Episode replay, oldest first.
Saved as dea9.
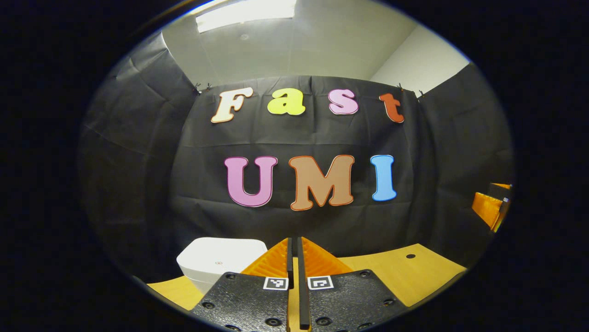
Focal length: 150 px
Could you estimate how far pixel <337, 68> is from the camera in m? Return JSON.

{"result_m": 1.551}

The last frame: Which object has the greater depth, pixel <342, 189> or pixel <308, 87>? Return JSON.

{"result": "pixel <308, 87>"}

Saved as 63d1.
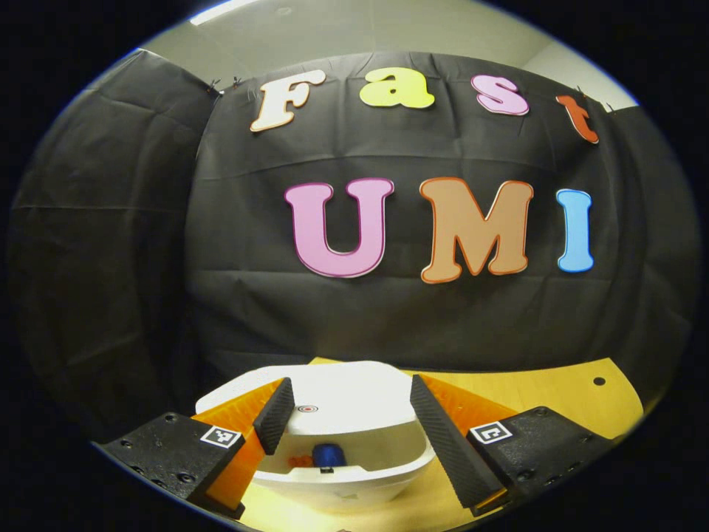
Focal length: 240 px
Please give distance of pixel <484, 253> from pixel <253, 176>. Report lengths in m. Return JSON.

{"result_m": 0.751}

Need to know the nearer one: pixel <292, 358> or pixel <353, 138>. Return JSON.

{"result": "pixel <353, 138>"}

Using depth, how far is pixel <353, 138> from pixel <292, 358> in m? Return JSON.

{"result_m": 0.843}

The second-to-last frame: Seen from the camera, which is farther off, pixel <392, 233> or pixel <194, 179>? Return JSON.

{"result": "pixel <194, 179>"}

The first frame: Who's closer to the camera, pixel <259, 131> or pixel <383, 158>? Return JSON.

{"result": "pixel <383, 158>"}

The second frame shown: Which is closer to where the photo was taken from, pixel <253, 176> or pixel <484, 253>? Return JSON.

{"result": "pixel <484, 253>"}

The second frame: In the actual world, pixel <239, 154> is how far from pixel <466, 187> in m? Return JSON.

{"result_m": 0.733}

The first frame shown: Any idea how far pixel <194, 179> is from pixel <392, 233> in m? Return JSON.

{"result_m": 1.233}

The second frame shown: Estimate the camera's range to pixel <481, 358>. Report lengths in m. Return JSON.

{"result_m": 0.631}

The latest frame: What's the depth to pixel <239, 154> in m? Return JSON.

{"result_m": 0.659}

